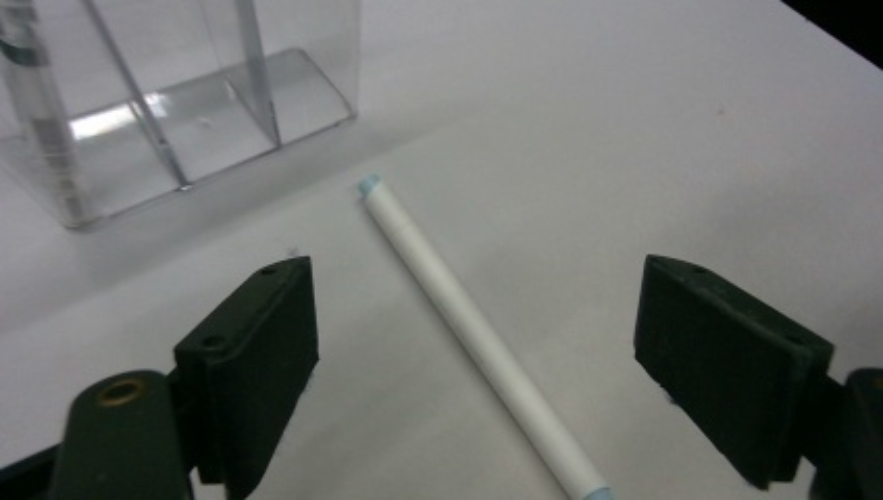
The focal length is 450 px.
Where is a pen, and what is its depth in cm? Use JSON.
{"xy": [480, 334], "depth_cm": 16.3}
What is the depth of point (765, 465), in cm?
7.0
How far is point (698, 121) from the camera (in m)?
0.26
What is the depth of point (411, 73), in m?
0.24
